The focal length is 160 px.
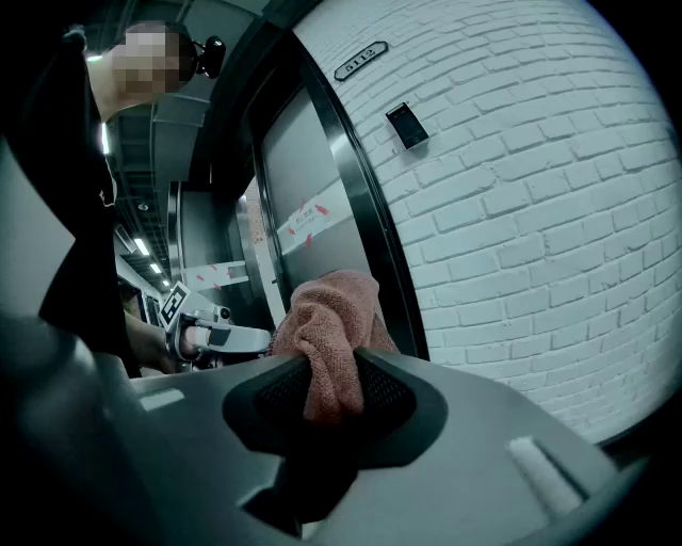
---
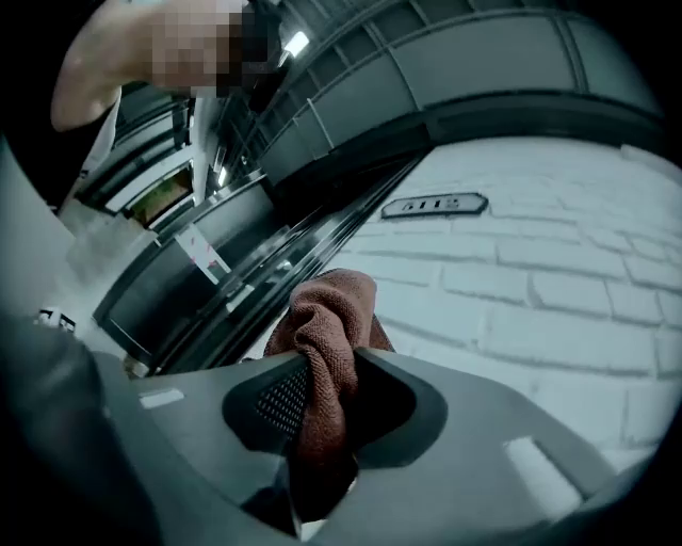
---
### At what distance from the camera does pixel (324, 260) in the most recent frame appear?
14 inches

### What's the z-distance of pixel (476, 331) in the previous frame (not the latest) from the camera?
13 inches

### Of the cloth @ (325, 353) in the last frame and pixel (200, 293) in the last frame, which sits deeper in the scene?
pixel (200, 293) in the last frame

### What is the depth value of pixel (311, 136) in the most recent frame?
61 inches

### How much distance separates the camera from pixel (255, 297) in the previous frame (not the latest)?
70 inches

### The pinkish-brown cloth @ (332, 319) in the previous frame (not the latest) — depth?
4 inches

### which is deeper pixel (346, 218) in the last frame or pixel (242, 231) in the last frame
pixel (242, 231) in the last frame

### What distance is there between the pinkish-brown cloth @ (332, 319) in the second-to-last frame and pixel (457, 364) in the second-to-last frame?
20 inches

